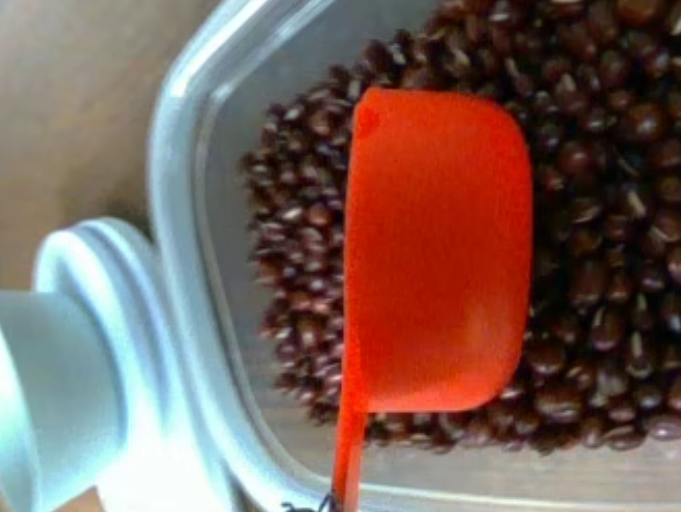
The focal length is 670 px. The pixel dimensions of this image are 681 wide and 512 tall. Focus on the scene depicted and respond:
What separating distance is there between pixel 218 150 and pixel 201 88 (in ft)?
0.07

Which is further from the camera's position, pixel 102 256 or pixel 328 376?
pixel 102 256

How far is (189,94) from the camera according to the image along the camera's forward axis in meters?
0.16

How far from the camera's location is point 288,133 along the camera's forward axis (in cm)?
17.4

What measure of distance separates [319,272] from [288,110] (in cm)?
4.2

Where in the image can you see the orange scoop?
(433, 239)

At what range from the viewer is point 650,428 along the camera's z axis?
4.64 inches

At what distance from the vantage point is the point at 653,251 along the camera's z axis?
11.6 centimetres

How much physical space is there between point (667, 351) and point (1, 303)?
287 mm

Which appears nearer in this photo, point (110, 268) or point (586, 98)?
point (586, 98)

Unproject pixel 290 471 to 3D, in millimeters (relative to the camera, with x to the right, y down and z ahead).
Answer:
(-12, 53, 163)

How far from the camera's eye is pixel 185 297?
17.9 cm

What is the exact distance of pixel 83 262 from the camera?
0.33m

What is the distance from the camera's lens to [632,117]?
0.11m

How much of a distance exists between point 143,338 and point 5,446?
0.428 feet

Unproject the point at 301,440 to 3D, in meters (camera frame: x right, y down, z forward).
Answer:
(-0.010, 0.048, 0.174)

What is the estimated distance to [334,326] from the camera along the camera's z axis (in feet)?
0.56

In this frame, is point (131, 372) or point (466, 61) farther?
point (131, 372)
